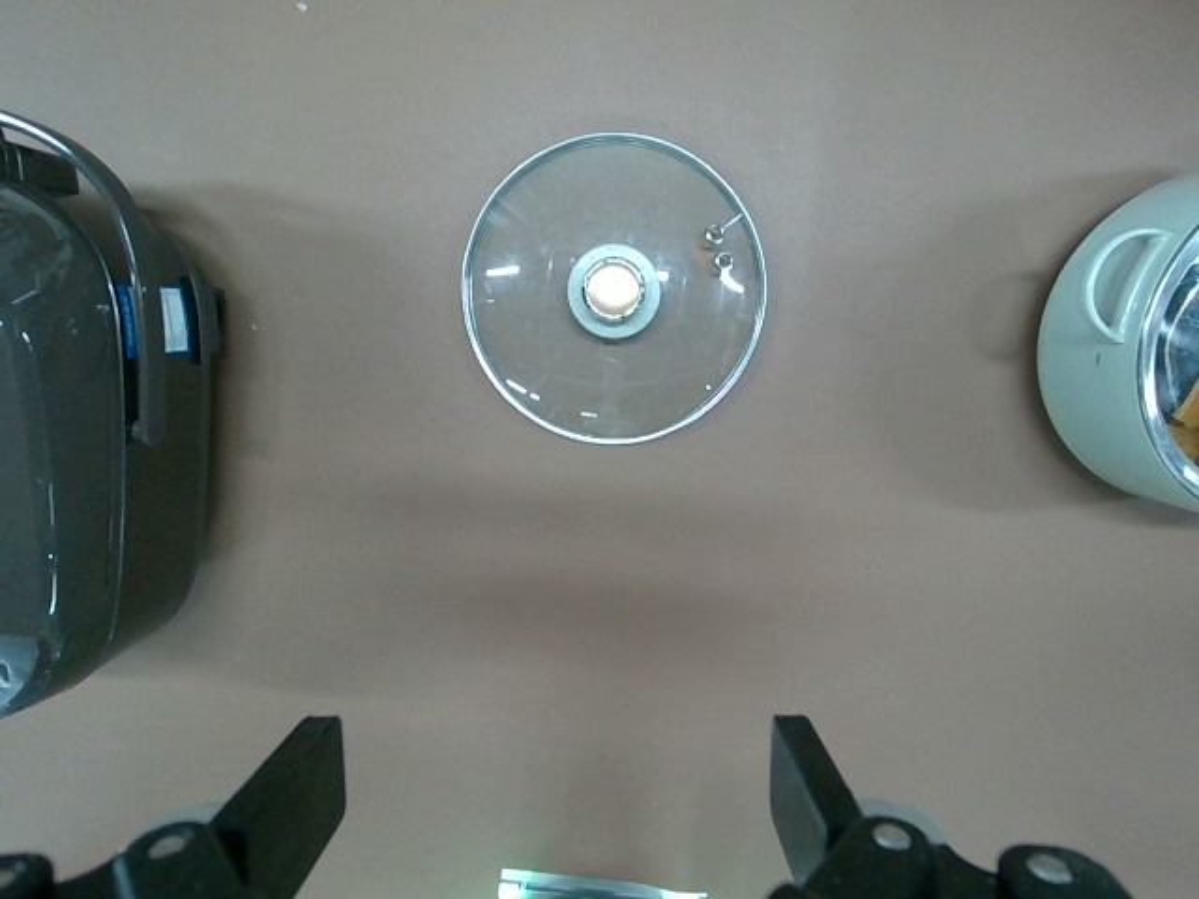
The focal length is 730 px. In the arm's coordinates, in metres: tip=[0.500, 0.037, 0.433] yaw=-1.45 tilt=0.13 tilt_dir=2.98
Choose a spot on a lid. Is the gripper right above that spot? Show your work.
Lid: at (613, 270)
Going straight down, the gripper lands at: (611, 421)
Error right in the image ≈ 0.005 m
Error up in the image ≈ 0.117 m
Image right, in the arm's axes = (cos(yaw), sin(yaw)) = (cos(-1.45), sin(-1.45)) = (0.121, -0.993)
Image up, in the arm's axes = (-sin(yaw), cos(yaw)) = (0.993, 0.121)
Move = error right × image right + error up × image up = 0.005 × (0.121, -0.993) + 0.117 × (0.993, 0.121) = (0.117, 0.009) m
New position = tip + move = (0.500, 0.037) + (0.117, 0.009) = (0.617, 0.046) m
Distance to move = √(0.117² + 0.009²) = 0.117 m
Lined up (within 0.02 m)? 0.117 ≥ 0.02, so no
